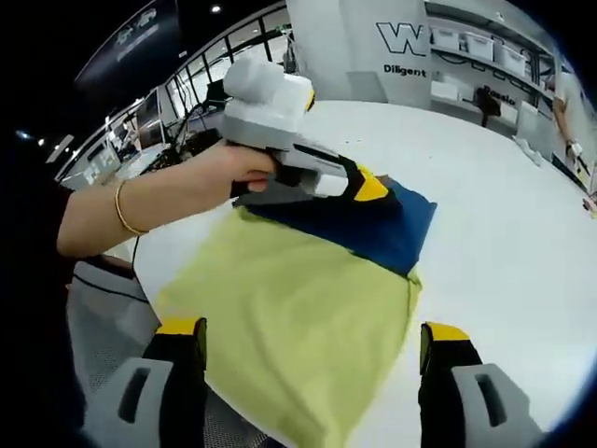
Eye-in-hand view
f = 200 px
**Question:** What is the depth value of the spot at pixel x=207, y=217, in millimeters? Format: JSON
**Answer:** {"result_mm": 385}

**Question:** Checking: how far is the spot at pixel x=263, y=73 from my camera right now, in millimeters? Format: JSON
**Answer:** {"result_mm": 112}

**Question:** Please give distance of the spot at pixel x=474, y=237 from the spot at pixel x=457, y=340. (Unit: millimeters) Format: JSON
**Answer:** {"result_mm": 253}

